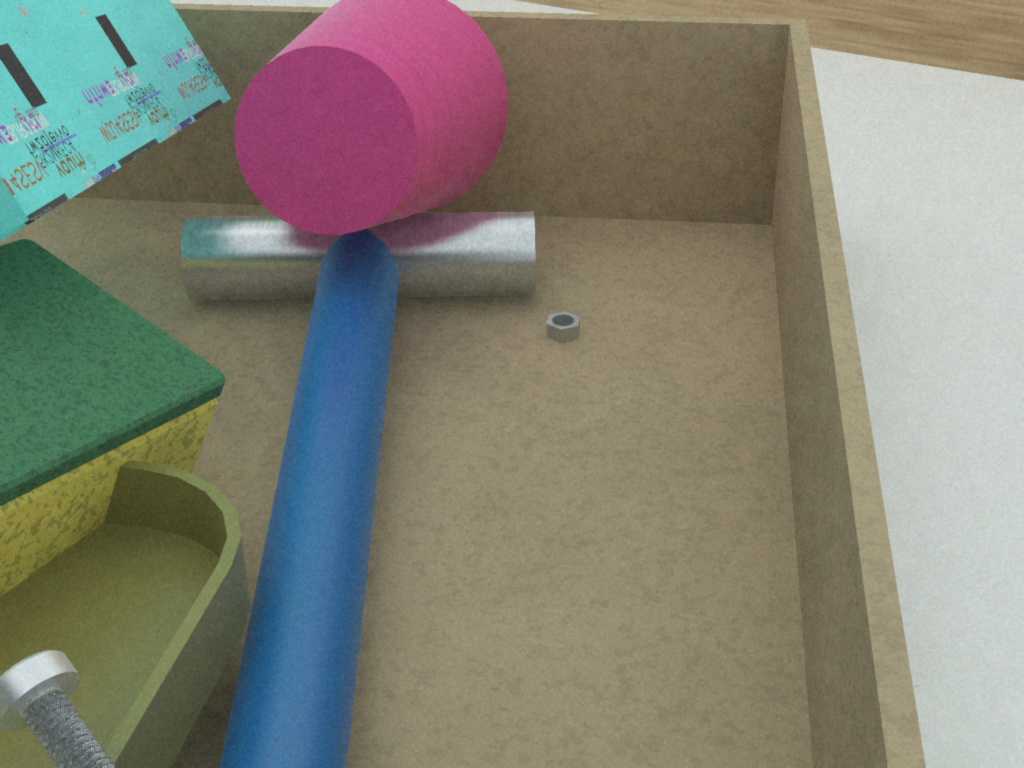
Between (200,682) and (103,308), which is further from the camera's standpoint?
(103,308)

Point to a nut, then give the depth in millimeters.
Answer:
[563,327], 456 millimeters

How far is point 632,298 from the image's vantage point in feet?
1.58

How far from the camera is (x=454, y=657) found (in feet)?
1.12

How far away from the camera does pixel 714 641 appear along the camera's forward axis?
1.134ft

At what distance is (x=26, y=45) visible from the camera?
367mm

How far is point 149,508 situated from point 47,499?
0.097 ft

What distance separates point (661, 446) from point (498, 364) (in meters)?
0.06

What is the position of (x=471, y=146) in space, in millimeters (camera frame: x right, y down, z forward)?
(-12, -73, 462)

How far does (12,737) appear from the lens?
0.29 m

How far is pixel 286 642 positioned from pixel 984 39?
1.656ft

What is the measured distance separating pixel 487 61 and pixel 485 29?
0.082ft

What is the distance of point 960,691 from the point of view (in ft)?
1.10

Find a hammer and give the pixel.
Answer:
(332, 444)

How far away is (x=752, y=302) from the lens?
47.8 centimetres

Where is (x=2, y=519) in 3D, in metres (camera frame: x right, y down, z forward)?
(-0.104, 0.028, 0.305)

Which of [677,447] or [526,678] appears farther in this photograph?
[677,447]

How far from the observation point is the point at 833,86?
64.1cm

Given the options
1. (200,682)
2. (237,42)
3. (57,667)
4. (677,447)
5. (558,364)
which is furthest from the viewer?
(237,42)
